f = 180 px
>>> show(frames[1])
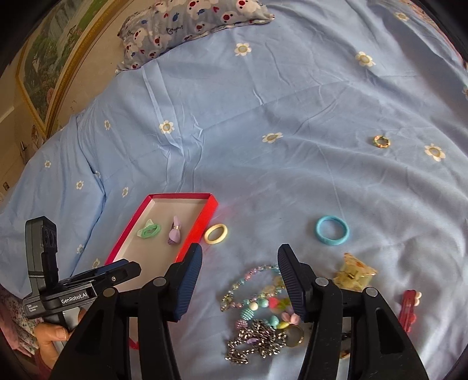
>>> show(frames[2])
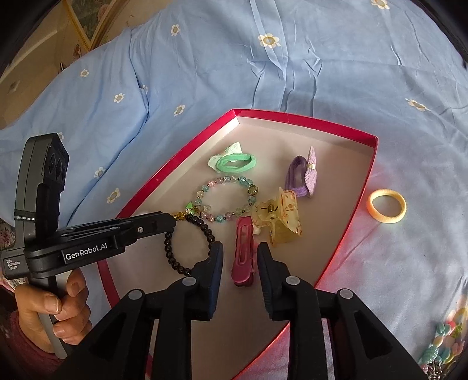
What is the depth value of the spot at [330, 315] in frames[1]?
From where the picture was taken, the spot at [330, 315] in frames[1] is about 52 mm away.
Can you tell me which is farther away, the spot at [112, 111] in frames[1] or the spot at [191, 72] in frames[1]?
Of the spot at [112, 111] in frames[1] and the spot at [191, 72] in frames[1], the one farther from the camera is the spot at [112, 111] in frames[1].
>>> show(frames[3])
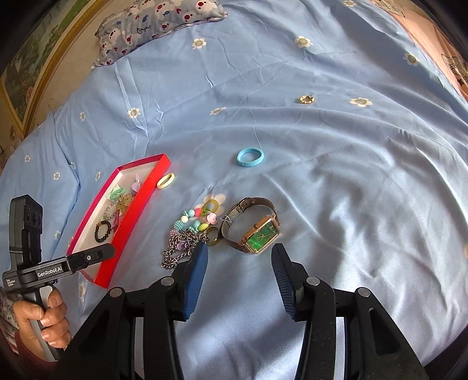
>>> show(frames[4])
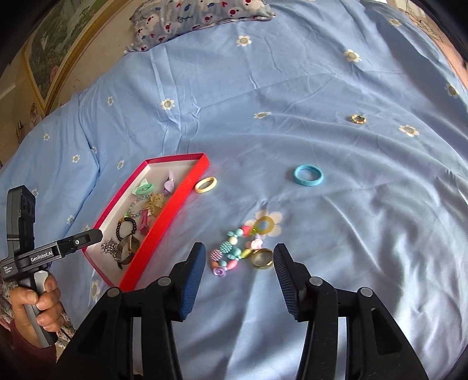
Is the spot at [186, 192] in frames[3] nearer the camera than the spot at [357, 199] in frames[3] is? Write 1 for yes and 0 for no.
0
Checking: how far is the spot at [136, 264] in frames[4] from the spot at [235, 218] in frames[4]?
A string stretched from the spot at [136, 264] in frames[4] to the spot at [235, 218] in frames[4] would measure 153 mm.
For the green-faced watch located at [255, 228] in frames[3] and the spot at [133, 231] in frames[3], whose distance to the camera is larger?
Comparing the green-faced watch located at [255, 228] in frames[3] with the spot at [133, 231] in frames[3], the object at greater depth is the spot at [133, 231] in frames[3].
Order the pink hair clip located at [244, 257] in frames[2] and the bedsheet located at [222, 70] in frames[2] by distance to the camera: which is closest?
From the camera's viewpoint, the closer of the pink hair clip located at [244, 257] in frames[2] and the bedsheet located at [222, 70] in frames[2] is the pink hair clip.
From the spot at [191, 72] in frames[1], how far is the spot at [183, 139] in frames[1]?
Measured point to point, the spot at [191, 72] in frames[1] and the spot at [183, 139] in frames[1] are 211 mm apart.
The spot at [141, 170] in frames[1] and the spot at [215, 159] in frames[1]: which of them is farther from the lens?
Checking the spot at [141, 170] in frames[1] against the spot at [215, 159] in frames[1], the farther from the camera turns out to be the spot at [141, 170] in frames[1].
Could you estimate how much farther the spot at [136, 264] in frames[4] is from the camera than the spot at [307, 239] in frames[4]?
From the viewpoint, the spot at [136, 264] in frames[4] is farther than the spot at [307, 239] in frames[4] by approximately 42 mm.
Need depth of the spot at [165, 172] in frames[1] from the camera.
The camera depth at the spot at [165, 172] in frames[1] is 525 mm.
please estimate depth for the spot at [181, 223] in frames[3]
The spot at [181, 223] in frames[3] lies at roughly 215 mm from the camera.
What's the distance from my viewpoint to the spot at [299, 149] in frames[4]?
From the lens, the spot at [299, 149] in frames[4] is about 256 mm away.
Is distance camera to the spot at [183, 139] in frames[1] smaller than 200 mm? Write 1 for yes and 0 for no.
0
